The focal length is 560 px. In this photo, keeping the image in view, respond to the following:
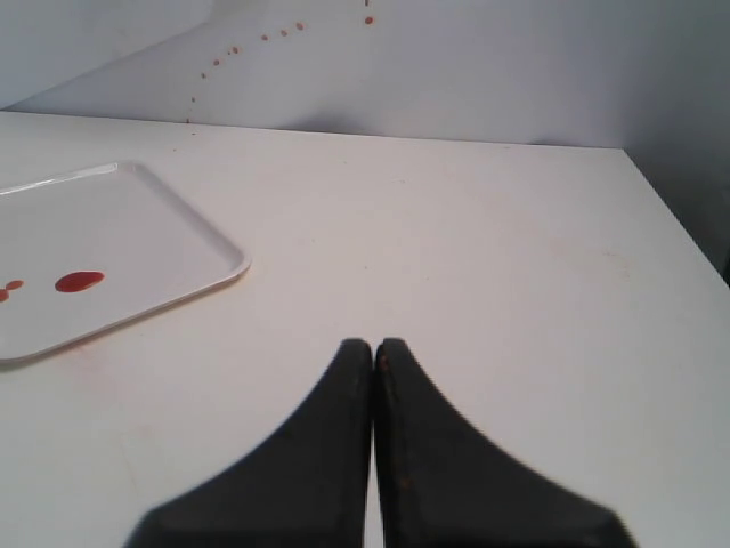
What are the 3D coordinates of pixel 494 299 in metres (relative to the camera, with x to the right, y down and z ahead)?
(0.102, 0.038, 0.443)

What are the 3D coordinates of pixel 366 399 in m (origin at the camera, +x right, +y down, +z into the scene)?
(0.000, 0.024, 0.092)

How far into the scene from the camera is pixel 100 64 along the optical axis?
27.29 inches

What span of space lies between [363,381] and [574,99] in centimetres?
67.7

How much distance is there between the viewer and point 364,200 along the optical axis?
22.58 inches

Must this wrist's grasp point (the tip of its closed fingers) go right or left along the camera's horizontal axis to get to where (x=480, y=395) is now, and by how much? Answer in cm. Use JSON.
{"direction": "right", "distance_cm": 7.2}

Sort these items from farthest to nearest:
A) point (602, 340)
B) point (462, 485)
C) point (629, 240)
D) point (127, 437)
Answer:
1. point (629, 240)
2. point (602, 340)
3. point (127, 437)
4. point (462, 485)

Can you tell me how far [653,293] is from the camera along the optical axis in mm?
461

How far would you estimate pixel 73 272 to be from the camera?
0.45 meters

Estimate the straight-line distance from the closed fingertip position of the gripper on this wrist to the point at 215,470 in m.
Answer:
0.22

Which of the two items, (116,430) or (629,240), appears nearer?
(116,430)

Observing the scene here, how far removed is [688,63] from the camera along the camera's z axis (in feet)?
2.13

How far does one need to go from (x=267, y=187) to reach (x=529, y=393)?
344 mm

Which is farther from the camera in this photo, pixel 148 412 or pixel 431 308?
pixel 431 308

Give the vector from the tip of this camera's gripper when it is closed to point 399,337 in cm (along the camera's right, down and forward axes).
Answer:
(2.4, 2.7, 28.0)

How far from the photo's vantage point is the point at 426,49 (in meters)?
0.67

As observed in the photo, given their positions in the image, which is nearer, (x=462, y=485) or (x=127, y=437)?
(x=462, y=485)

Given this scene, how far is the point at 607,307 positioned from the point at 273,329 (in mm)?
258

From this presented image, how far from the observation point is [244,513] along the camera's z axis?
0.06 metres

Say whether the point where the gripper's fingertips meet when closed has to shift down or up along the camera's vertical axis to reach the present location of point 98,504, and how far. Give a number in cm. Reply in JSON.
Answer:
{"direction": "down", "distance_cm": 9.3}

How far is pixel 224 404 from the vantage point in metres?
0.34

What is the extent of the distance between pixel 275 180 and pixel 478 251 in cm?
23.3

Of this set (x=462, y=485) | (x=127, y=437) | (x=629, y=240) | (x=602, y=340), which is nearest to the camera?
(x=462, y=485)

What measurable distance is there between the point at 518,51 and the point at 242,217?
38.1cm

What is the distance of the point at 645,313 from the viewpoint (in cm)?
43.9

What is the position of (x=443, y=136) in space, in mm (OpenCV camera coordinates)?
(102, -149, 730)

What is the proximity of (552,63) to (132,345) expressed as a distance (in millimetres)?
552
